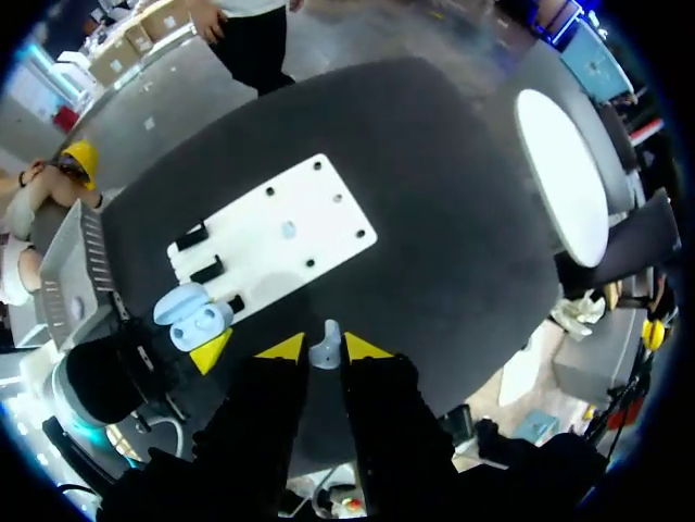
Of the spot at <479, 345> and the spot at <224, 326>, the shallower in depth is the spot at <224, 326>.
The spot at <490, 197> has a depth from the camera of 33.9 cm.
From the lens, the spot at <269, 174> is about 33.1 cm away.
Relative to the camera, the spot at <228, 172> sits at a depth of 32.9 cm.
